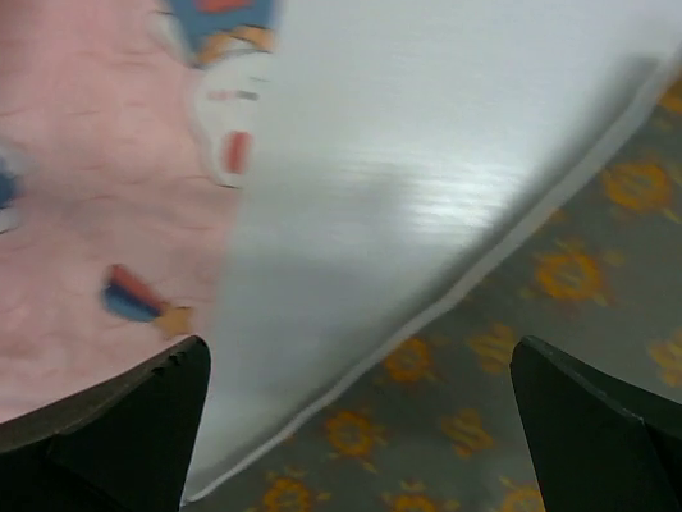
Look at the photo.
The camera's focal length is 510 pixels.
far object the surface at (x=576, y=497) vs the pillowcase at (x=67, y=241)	The pillowcase at (x=67, y=241)
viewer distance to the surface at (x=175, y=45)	27.4 centimetres
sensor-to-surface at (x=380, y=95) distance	26.8 centimetres
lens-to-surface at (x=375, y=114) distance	26.9 centimetres
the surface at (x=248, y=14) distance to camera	26.9 centimetres
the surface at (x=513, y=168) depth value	26.6 centimetres
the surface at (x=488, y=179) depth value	26.8 centimetres
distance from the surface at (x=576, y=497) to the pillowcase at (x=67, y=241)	27.9 centimetres
